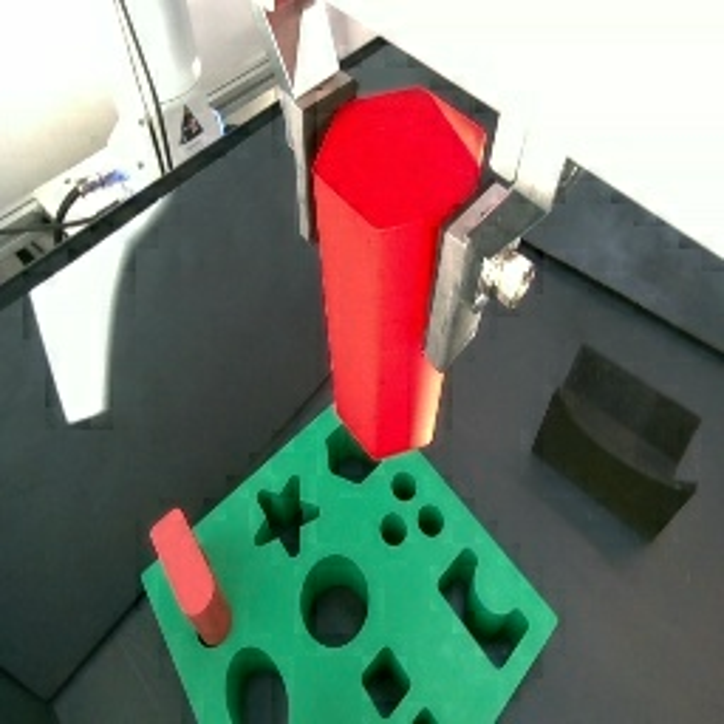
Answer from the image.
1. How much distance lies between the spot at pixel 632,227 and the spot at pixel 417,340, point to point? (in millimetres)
About 539 millimetres.
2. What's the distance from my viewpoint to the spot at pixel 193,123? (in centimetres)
About 58.2 centimetres.
